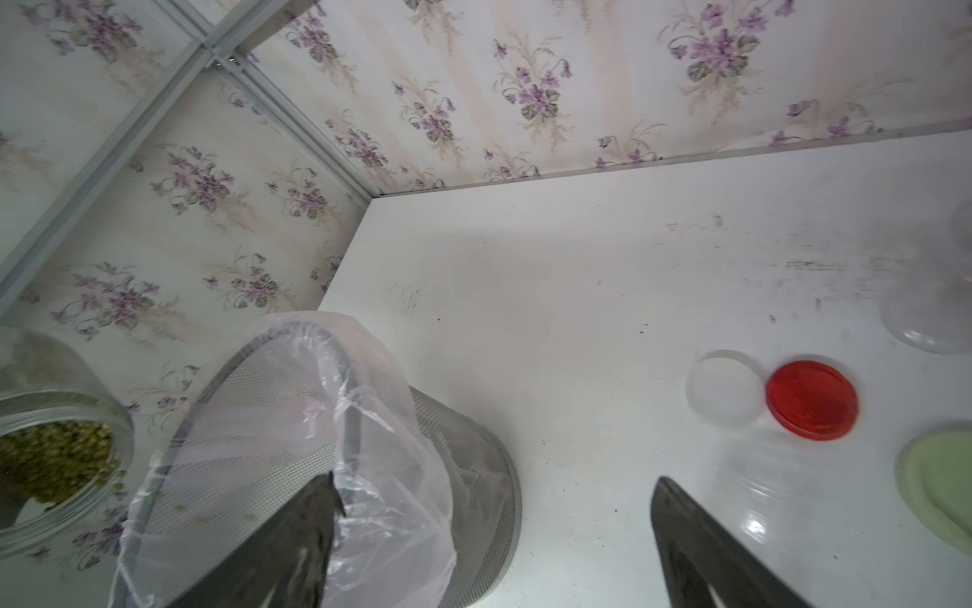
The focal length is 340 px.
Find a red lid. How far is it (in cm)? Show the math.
Pixel: (811, 397)
Edge pixels: (795, 432), (828, 366)
Apparent span = sqrt((828 - 795)**2 + (432 - 366)**2) = 74 px
Actual span ~ 6.4 cm
Distance from the camera = focal length * actual span / apparent span = 340 * 6.4 / 74 = 29.4 cm
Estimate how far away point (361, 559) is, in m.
0.164
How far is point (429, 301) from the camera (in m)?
0.610
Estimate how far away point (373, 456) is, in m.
0.189
